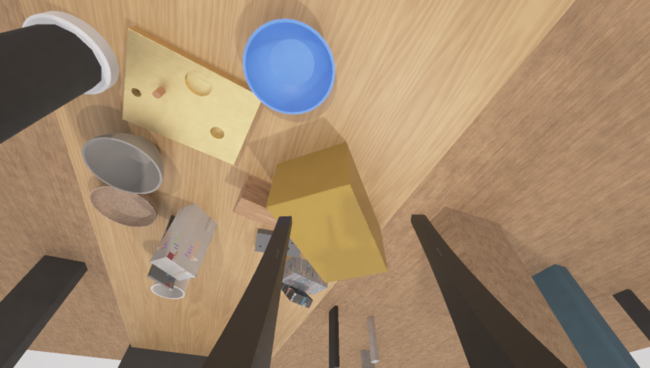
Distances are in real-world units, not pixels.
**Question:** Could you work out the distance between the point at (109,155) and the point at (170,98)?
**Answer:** 6.1 inches

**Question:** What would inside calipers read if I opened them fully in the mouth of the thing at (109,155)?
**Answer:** 3.9 inches

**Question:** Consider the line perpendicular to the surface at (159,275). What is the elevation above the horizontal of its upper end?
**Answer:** 12°

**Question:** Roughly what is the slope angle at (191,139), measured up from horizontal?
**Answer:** 0°

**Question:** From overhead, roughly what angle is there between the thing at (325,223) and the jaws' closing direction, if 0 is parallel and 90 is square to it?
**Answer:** 70°

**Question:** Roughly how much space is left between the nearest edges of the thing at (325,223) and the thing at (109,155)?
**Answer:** 6.4 inches

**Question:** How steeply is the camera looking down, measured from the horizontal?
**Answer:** 48°

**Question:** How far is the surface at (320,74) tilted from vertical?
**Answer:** 46°

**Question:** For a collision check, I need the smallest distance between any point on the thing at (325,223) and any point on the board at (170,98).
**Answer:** 2.4 inches

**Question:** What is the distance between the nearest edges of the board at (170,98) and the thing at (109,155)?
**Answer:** 0.6 inches

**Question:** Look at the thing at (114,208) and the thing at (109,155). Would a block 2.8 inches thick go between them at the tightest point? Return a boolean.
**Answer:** false

